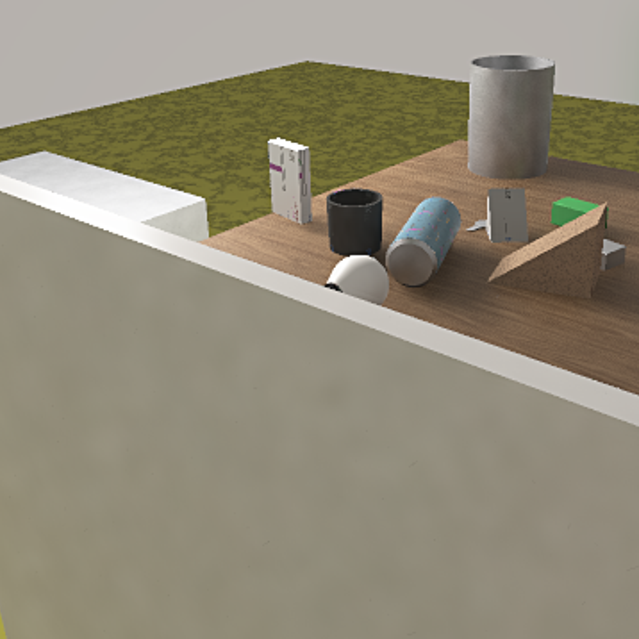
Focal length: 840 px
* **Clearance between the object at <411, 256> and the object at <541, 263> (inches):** 1.9 inches
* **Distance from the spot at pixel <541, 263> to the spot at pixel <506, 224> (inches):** 5.6 inches
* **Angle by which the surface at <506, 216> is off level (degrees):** 53 degrees
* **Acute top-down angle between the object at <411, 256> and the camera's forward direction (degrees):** 20 degrees
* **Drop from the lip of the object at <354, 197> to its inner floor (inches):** 2.2 inches
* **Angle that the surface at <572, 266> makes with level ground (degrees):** 90 degrees
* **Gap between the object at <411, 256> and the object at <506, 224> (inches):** 1.5 inches
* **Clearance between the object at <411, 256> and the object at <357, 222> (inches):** 1.1 inches
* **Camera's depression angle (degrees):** 27 degrees
